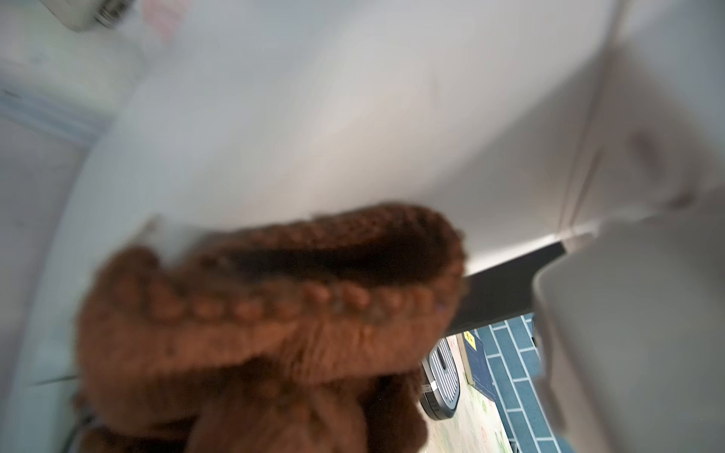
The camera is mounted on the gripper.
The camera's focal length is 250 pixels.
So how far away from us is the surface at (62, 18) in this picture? 12.0 cm
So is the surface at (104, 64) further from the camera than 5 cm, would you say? yes
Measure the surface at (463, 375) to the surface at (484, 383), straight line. 14.8 cm
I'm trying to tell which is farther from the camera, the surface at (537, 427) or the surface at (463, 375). the surface at (537, 427)
